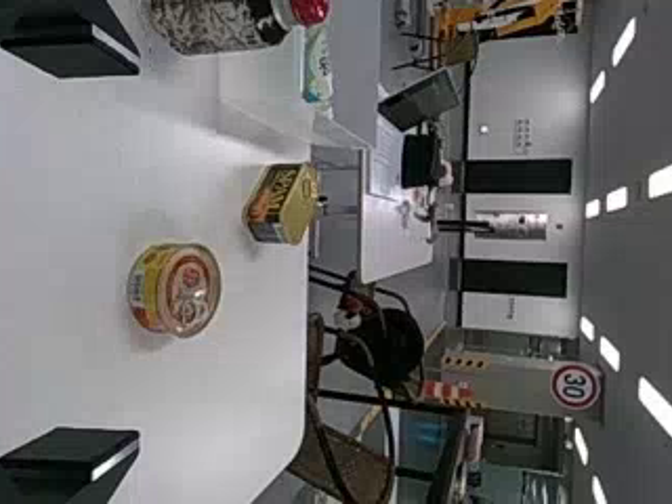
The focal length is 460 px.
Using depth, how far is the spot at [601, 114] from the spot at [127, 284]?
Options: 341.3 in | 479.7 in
341.3 in
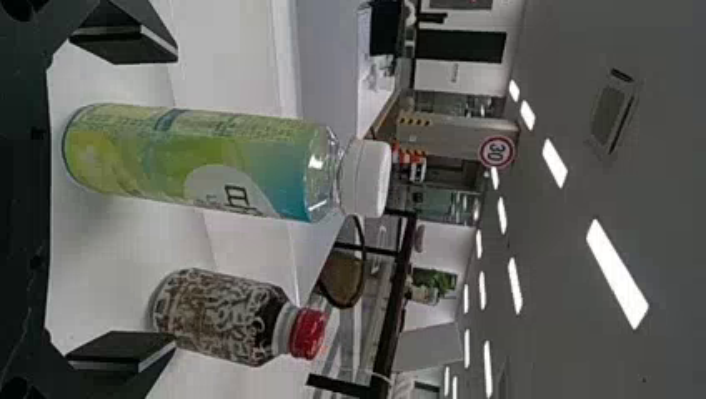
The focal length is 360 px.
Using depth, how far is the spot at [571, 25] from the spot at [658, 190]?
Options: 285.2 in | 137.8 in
137.8 in
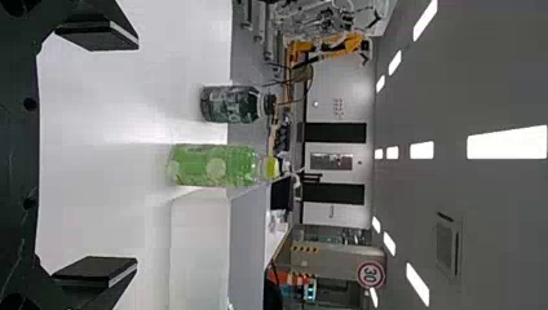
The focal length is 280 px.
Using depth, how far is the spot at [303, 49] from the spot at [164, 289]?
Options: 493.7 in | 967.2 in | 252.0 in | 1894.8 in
252.0 in
